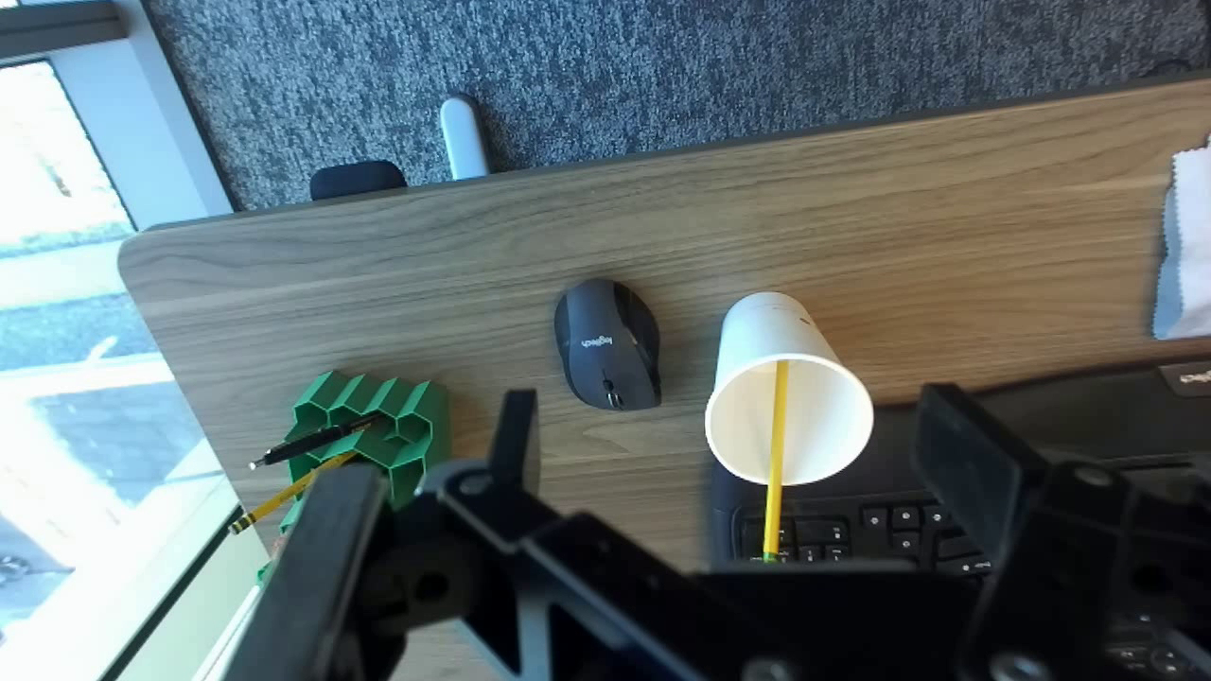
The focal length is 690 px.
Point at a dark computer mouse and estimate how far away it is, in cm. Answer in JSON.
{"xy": [607, 334], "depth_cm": 45.2}
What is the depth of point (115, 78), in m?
1.22
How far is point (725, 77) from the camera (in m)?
1.12
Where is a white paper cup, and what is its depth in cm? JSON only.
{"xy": [771, 332], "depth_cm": 40.5}
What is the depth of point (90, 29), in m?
1.10
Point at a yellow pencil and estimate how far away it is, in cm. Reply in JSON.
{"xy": [250, 518], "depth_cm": 44.8}
